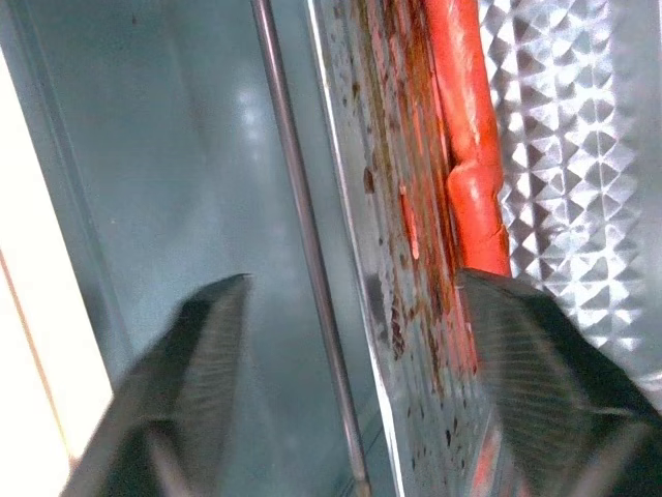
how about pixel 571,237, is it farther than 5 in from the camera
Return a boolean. true
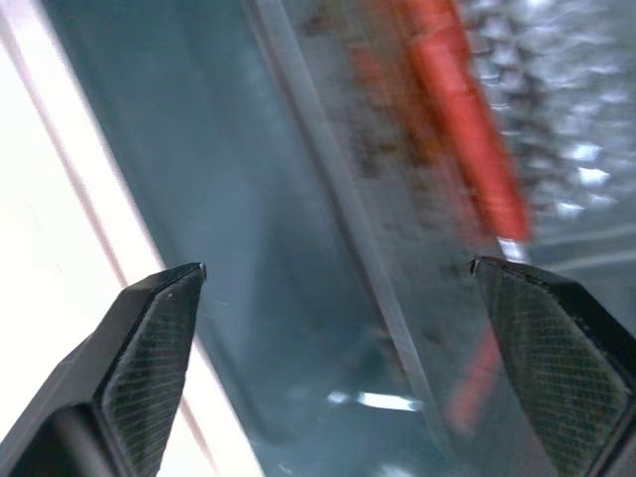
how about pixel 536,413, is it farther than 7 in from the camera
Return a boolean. false
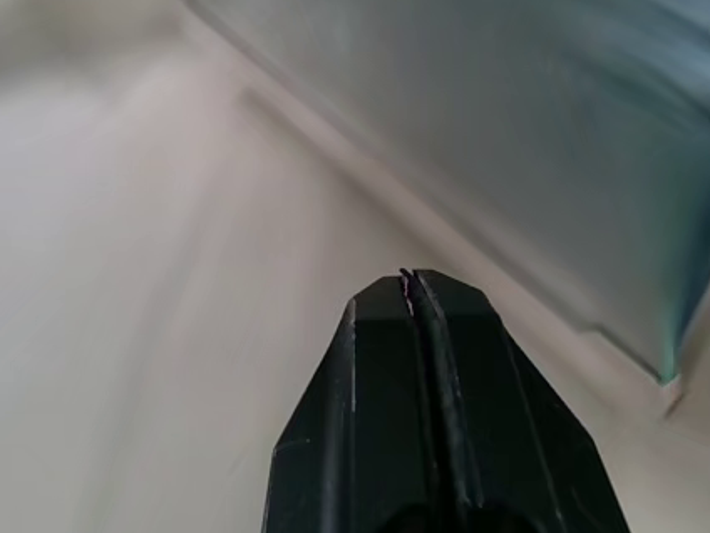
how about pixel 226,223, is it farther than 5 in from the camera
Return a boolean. true
